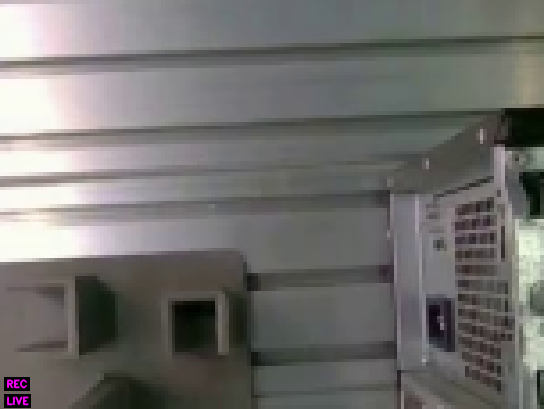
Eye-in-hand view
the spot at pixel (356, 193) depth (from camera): 385 mm
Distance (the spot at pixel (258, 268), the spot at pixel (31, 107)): 146 mm
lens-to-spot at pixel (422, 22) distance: 394 mm
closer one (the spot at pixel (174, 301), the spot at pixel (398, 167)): the spot at pixel (174, 301)
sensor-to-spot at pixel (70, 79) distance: 382 mm
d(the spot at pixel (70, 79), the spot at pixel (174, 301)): 135 mm
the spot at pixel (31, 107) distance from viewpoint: 380 mm
